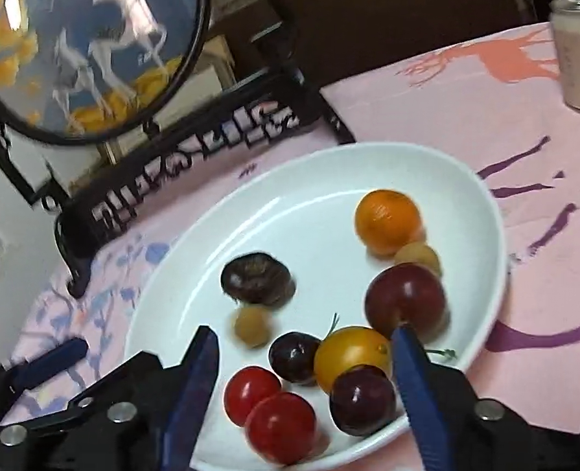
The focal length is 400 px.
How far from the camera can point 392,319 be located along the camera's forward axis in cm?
17.4

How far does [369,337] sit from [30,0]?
47.6 centimetres

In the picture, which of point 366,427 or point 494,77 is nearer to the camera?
point 366,427

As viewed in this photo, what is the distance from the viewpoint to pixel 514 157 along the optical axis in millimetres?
258

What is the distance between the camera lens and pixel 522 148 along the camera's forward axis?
261mm

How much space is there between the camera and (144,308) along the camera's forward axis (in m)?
0.288

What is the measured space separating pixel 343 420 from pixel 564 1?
0.340 metres

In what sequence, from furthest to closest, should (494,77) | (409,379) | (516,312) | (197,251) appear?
1. (494,77)
2. (197,251)
3. (516,312)
4. (409,379)

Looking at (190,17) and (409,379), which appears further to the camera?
(190,17)

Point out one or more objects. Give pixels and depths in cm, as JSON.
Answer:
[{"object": "screen", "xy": [87, 17], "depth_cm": 35.1}]

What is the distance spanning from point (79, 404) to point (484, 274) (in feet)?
0.633

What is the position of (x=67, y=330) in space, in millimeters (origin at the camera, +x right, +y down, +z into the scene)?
(-263, 111, 409)

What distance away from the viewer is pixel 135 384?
0.530 ft

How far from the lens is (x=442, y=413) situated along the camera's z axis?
0.078 meters

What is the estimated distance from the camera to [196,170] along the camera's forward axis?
541 mm

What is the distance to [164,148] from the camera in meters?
0.448

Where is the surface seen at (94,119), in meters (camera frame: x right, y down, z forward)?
(-0.228, -0.134, 0.412)

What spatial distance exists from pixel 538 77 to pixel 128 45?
434mm
